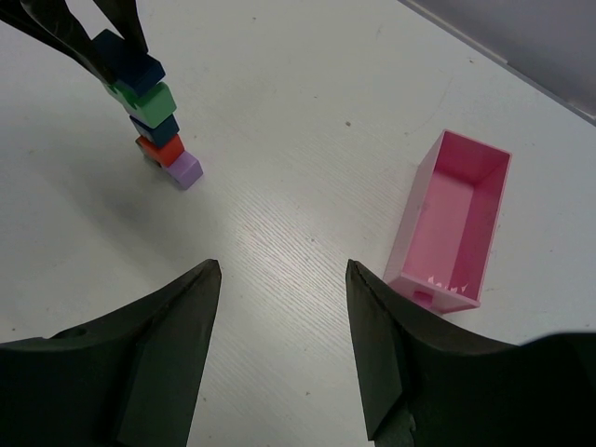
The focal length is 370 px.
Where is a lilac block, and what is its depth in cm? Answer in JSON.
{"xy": [184, 169], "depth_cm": 39.2}
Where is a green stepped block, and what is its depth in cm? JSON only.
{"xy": [154, 106], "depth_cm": 30.3}
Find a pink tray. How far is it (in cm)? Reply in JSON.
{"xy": [441, 249], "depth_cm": 40.7}
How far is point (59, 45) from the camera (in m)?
0.250
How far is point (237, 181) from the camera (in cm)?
42.2
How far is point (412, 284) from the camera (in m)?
0.329
